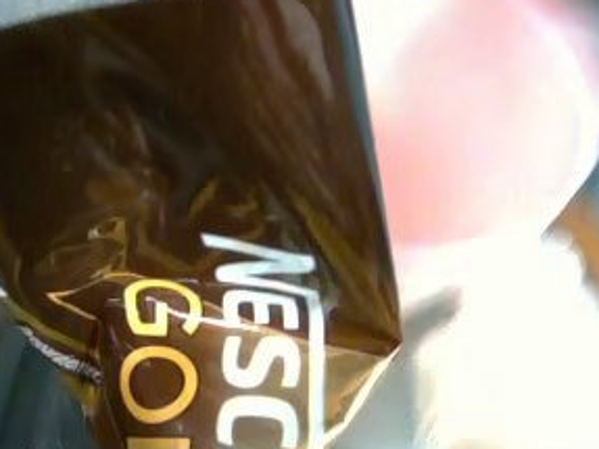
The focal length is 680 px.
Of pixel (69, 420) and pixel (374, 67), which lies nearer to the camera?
pixel (69, 420)

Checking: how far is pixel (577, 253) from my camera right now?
~21.1 cm

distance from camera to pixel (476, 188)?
~21.7 cm

